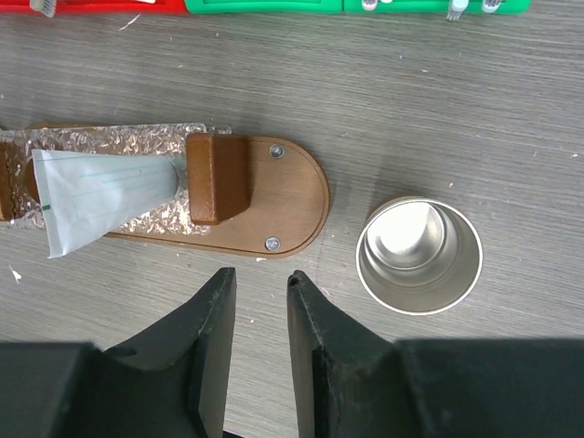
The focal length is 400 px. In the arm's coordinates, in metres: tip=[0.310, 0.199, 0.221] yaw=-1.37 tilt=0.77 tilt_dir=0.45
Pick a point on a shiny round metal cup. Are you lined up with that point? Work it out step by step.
Shiny round metal cup: at (418, 246)
Going straight down, the gripper lands at: (315, 221)
Offset right in the image ≈ 0.082 m
Offset up in the image ≈ -0.022 m
Image right, in the arm's axes = (cos(yaw), sin(yaw)) = (cos(-1.37), sin(-1.37)) = (0.199, -0.980)
Image up, in the arm's axes = (-sin(yaw), cos(yaw)) = (0.980, 0.199)
Move = offset right × image right + offset up × image up = 0.082 × (0.199, -0.980) + (-0.022) × (0.980, 0.199) = (-0.005, -0.085) m
New position = tip + move = (0.310, 0.199) + (-0.005, -0.085) = (0.305, 0.114) m
Distance to move = √((-0.005)² + (-0.085)²) = 0.085 m
Lined up (within 0.02 m)? 0.085 ≥ 0.02, so no
